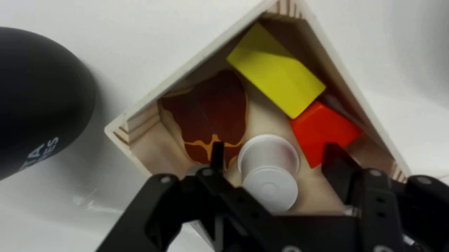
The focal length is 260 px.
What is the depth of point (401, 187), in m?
0.118
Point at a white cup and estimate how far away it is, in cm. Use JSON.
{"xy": [270, 187], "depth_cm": 15.6}
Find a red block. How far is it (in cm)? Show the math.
Position in the image: (322, 129)
Edge pixels: (299, 145), (341, 116)
Size in the image = sqrt((341 - 299)^2 + (145 - 116)^2) = 51 px
Real size: about 3.0 cm
Depth = focal length * real size / size in the image = 260 * 3.0 / 51 = 15.3 cm
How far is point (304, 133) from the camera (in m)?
0.158
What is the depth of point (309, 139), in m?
0.159
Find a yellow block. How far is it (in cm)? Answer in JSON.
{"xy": [277, 69], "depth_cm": 14.3}
